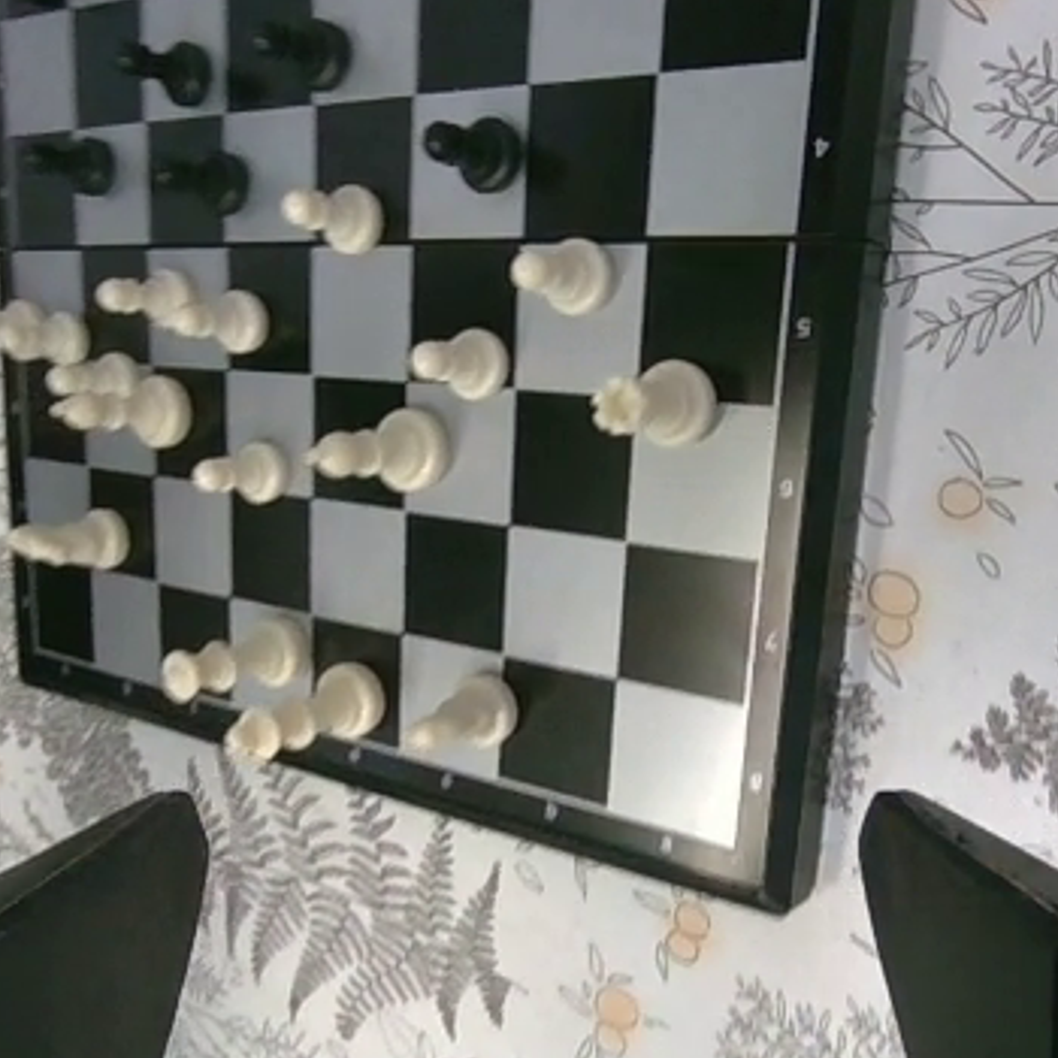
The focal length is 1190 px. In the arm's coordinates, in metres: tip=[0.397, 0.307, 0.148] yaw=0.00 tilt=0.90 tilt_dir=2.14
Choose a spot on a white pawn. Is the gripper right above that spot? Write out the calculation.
White pawn: at (470, 361)
Going straight down, the gripper lands at: (873, 689)
Offset right in the picture ≈ -0.084 m
Offset up in the picture ≈ 0.073 m
Picture right, in the arm's axes = (cos(yaw), sin(yaw)) = (cos(0.00), sin(0.00)) = (1.000, 0.000)
Picture up, in the arm's axes = (-sin(yaw), cos(yaw)) = (0.000, 1.000)
Move = offset right × picture right + offset up × picture up = -0.084 × (1.000, 0.000) + 0.073 × (0.000, 1.000) = (-0.084, 0.073) m
New position = tip + move = (0.397, 0.307) + (-0.084, 0.073) = (0.313, 0.380) m
Length of the move = √((-0.084)² + 0.073²) = 0.111 m
Lined up (within 0.02 m)? 0.111 ≥ 0.02, so no
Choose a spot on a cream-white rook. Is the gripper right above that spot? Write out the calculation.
Cream-white rook: at (400, 451)
Going straight down, the gripper lands at: (873, 689)
Offset right in the picture ≈ -0.105 m
Offset up in the picture ≈ 0.053 m
Picture right, in the arm's axes = (cos(yaw), sin(yaw)) = (cos(0.00), sin(0.00)) = (1.000, 0.000)
Picture up, in the arm's axes = (-sin(yaw), cos(yaw)) = (0.000, 1.000)
Move = offset right × picture right + offset up × picture up = -0.105 × (1.000, 0.000) + 0.053 × (0.000, 1.000) = (-0.105, 0.053) m
New position = tip + move = (0.397, 0.307) + (-0.105, 0.053) = (0.292, 0.360) m
Length of the move = √((-0.105)² + 0.053²) = 0.118 m
Lined up (within 0.02 m)? 0.118 ≥ 0.02, so no
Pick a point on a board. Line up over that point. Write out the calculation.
Board: at (696, 86)
Going straight down, the gripper lands at: (873, 689)
Offset right in the picture ≈ -0.031 m
Offset up in the picture ≈ 0.123 m
Picture right, in the arm's axes = (cos(yaw), sin(yaw)) = (cos(0.00), sin(0.00)) = (1.000, 0.000)
Picture up, in the arm's axes = (-sin(yaw), cos(yaw)) = (0.000, 1.000)
Move = offset right × picture right + offset up × picture up = -0.031 × (1.000, 0.000) + 0.123 × (0.000, 1.000) = (-0.031, 0.123) m
New position = tip + move = (0.397, 0.307) + (-0.031, 0.123) = (0.366, 0.430) m
Length of the move = √((-0.031)² + 0.123²) = 0.127 m
Already lined up (within 0.02 m)? 0.127 ≥ 0.02, so no
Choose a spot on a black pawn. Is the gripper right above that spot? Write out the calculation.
Black pawn: at (488, 155)
Going straight down, the gripper lands at: (873, 689)
Offset right in the picture ≈ -0.078 m
Offset up in the picture ≈ 0.116 m
Picture right, in the arm's axes = (cos(yaw), sin(yaw)) = (cos(0.00), sin(0.00)) = (1.000, 0.000)
Picture up, in the arm's axes = (-sin(yaw), cos(yaw)) = (0.000, 1.000)
Move = offset right × picture right + offset up × picture up = -0.078 × (1.000, 0.000) + 0.116 × (0.000, 1.000) = (-0.078, 0.116) m
New position = tip + move = (0.397, 0.307) + (-0.078, 0.116) = (0.319, 0.423) m
Length of the move = √((-0.078)² + 0.116²) = 0.140 m
Lined up (within 0.02 m)? 0.140 ≥ 0.02, so no
